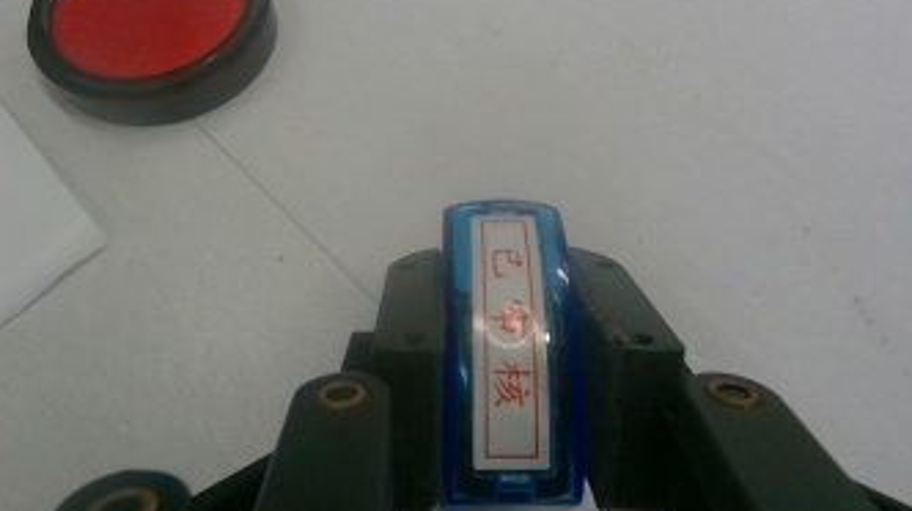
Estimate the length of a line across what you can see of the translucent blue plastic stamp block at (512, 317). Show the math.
Actual size ≈ 4.6 cm
Endpoints: (512, 201), (512, 504)
Size in pixels = 504 - 201 = 303 px
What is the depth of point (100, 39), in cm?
16.7
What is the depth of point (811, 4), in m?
0.193
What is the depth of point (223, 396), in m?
0.138
